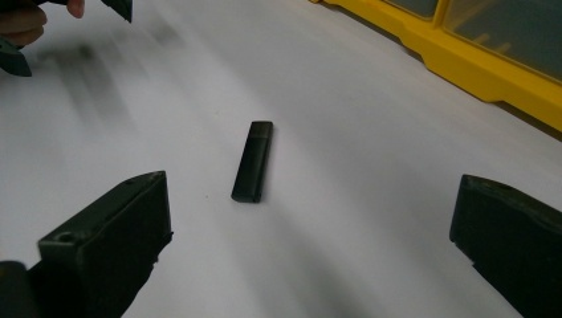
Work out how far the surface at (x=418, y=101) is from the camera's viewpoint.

20.6 centimeters

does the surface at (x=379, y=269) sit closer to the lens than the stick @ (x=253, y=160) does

yes

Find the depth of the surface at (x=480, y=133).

18.4 centimeters

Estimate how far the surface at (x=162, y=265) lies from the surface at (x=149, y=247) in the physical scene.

10.8 centimeters

